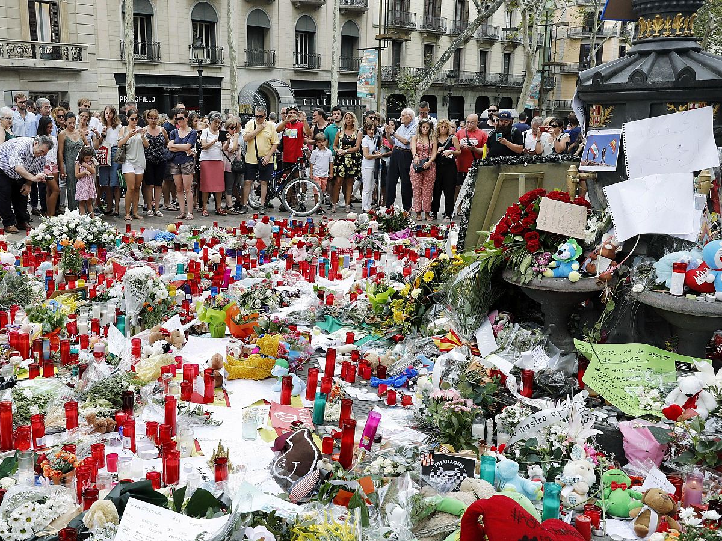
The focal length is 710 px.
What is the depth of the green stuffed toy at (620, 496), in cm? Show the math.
Endpoints: (619, 469), (619, 517)
Physical size ~ 20.4 cm
Size in the image = 517 - 469 = 48 px
Distance = focal length * physical size / size in the image = 710 * 20.4 / 48 = 301.7 cm
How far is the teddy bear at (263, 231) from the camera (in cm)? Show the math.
Endpoints: (263, 216), (268, 248)
Physical size ~ 36.2 cm
Size in the image = sqrt((268 - 263)**2 + (248 - 216)**2) = 32 px
Distance = focal length * physical size / size in the image = 710 * 36.2 / 32 = 803.2 cm
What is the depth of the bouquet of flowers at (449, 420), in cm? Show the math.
Endpoints: (456, 389), (456, 451)
Physical size ~ 30.3 cm
Size in the image = 451 - 389 = 62 px
Distance = focal length * physical size / size in the image = 710 * 30.3 / 62 = 347.0 cm
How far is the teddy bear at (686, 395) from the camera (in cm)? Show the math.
Endpoints: (663, 406), (716, 406)
Physical size ~ 25.8 cm
Size in the image = 716 - 663 = 53 px
Distance = focal length * physical size / size in the image = 710 * 25.8 / 53 = 345.6 cm
